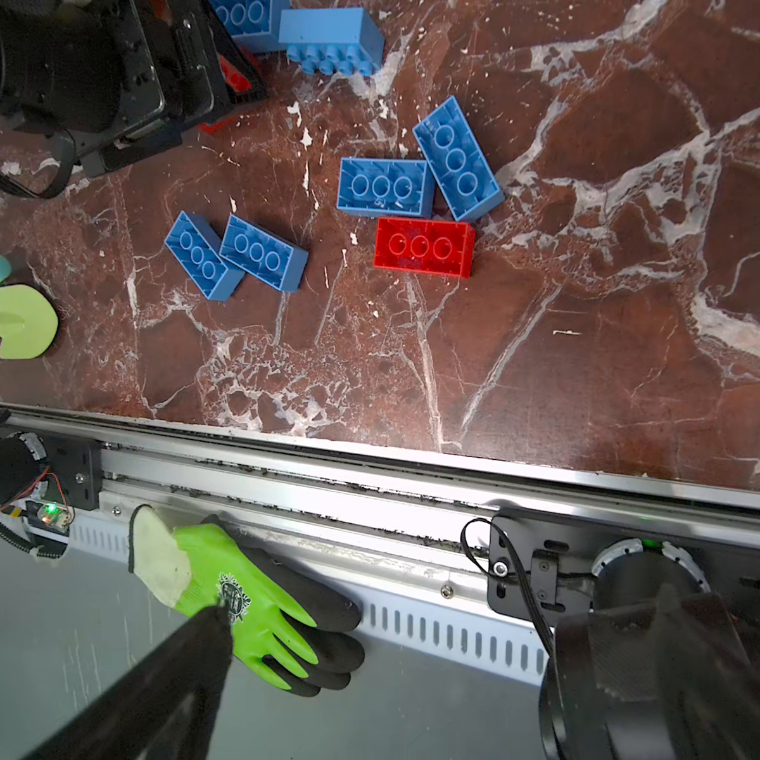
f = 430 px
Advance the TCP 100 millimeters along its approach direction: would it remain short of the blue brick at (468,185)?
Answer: yes
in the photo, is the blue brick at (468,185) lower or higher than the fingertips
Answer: higher
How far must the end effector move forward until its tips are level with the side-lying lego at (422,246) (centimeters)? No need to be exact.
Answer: 23
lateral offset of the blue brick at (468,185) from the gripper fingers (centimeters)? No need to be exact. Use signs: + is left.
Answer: -3
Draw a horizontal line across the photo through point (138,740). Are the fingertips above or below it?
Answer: above
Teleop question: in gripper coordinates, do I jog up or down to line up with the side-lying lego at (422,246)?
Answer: up
